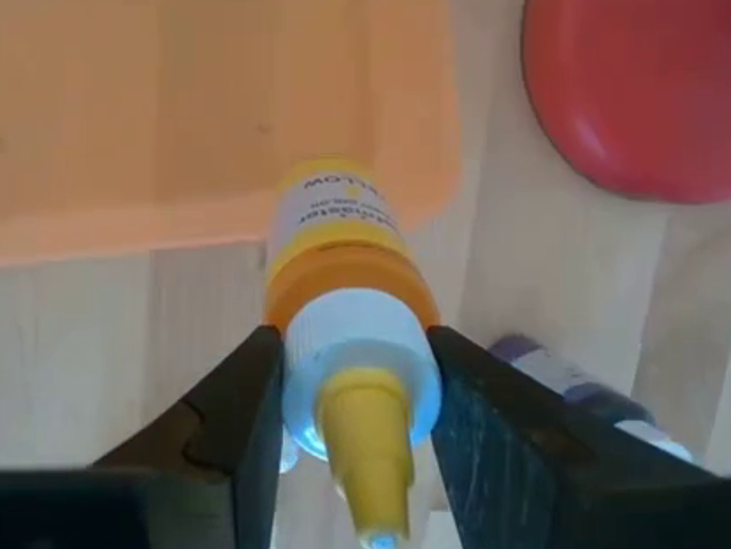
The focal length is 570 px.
Question: Depth estimate for the yellow bottle located at (340, 229), please.
Answer: approx. 4.9 in

Question: How far is the tray located at (79, 108) from me, looking through this camera?
Answer: approx. 8.5 in

Question: Is the spot at pixel (645, 57) less than 20 in from the camera?
Answer: yes

